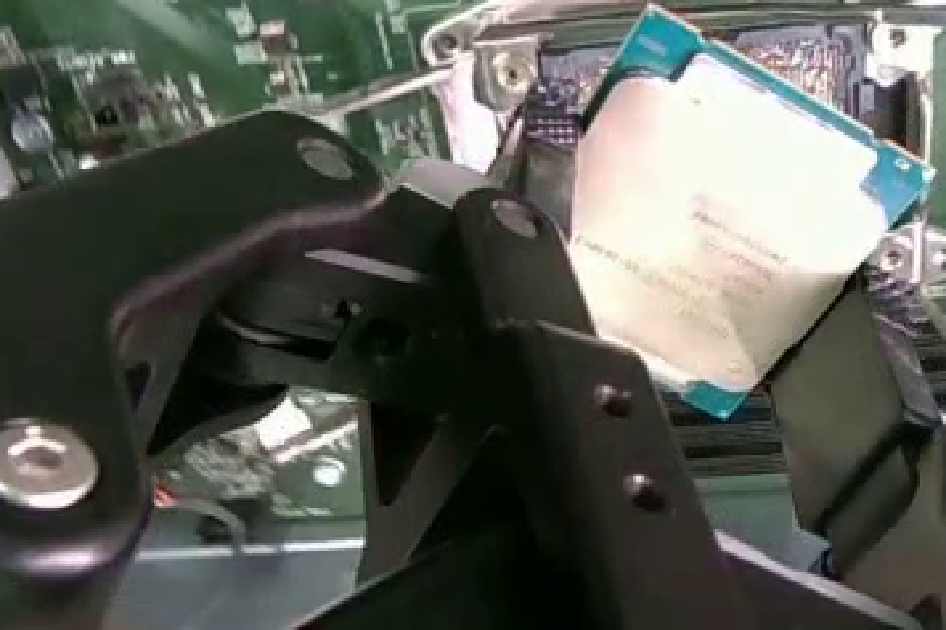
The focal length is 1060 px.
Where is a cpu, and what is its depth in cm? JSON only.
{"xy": [735, 213], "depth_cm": 14.3}
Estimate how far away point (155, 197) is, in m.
0.087
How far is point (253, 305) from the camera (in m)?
0.099
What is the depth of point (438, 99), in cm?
20.2
